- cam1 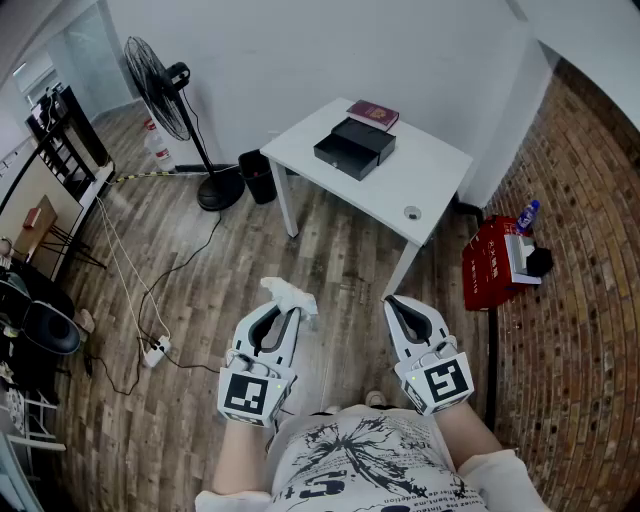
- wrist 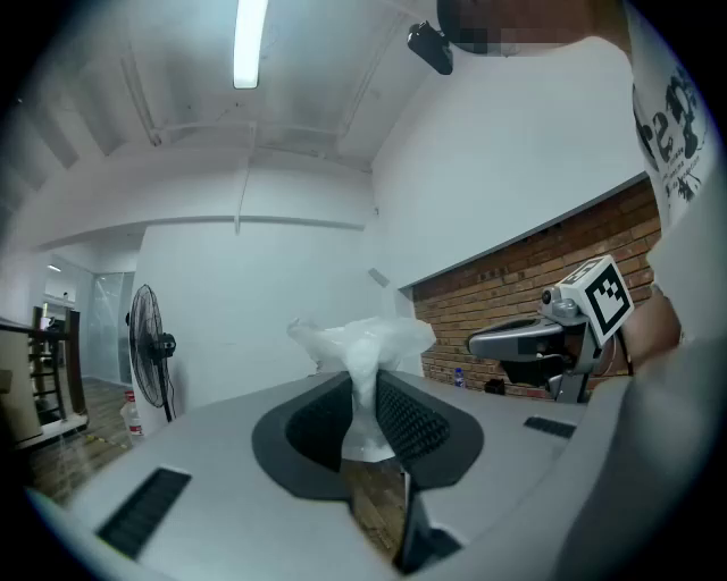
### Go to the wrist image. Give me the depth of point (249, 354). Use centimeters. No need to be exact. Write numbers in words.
One hundred twenty-five centimetres.

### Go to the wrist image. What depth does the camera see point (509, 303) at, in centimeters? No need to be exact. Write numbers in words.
Ninety centimetres.

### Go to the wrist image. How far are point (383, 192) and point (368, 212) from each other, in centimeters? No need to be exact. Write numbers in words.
Thirty-two centimetres.

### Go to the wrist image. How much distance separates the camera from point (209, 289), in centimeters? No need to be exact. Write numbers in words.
One hundred twenty-two centimetres.

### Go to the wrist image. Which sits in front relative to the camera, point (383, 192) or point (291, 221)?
Point (291, 221).

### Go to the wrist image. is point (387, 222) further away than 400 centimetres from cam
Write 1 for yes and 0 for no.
0

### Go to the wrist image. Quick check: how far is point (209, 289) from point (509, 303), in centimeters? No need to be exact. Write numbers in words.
Two hundred thirty-two centimetres.

